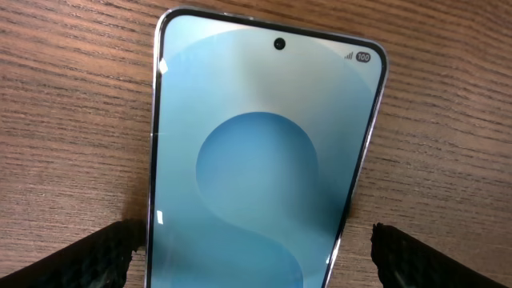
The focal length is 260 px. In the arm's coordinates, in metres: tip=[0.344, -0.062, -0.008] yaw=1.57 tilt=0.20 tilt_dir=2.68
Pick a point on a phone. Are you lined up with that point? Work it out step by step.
Phone: at (267, 87)
Going straight down, the gripper lands at: (253, 231)
Error right in the image ≈ 0.004 m
Error up in the image ≈ 0.053 m
Image right, in the arm's axes = (cos(yaw), sin(yaw)) = (cos(1.57), sin(1.57)) = (0.001, 1.000)
Image up, in the arm's axes = (-sin(yaw), cos(yaw)) = (-1.000, 0.001)
Move = error right × image right + error up × image up = 0.004 × (0.001, 1.000) + 0.053 × (-1.000, 0.001) = (-0.053, 0.004) m
Goal = tip + move = (0.344, -0.062) + (-0.053, 0.004) = (0.291, -0.058) m
Length of the move = √((-0.053)² + 0.004²) = 0.053 m
Lined up (within 0.02 m)? 0.053 ≥ 0.02, so no
